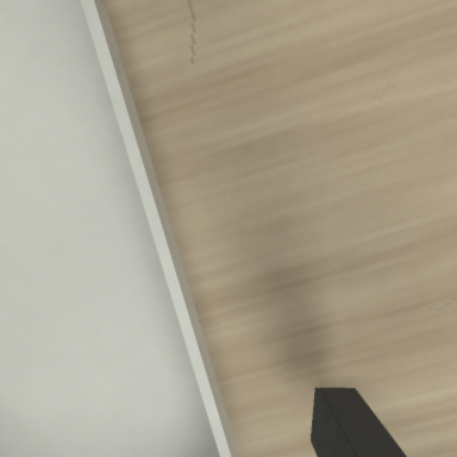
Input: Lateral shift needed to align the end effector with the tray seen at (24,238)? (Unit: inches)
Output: left: 1.0 inches
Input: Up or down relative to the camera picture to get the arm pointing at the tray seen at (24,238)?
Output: up
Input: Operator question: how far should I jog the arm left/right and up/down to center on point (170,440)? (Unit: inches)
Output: right: 0.4 inches, down: 0.5 inches
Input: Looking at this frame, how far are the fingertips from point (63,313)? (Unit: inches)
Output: 1.1 inches
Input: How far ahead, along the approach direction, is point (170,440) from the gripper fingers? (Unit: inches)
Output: 0.3 inches
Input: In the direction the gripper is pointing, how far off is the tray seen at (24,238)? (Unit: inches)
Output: 0.4 inches
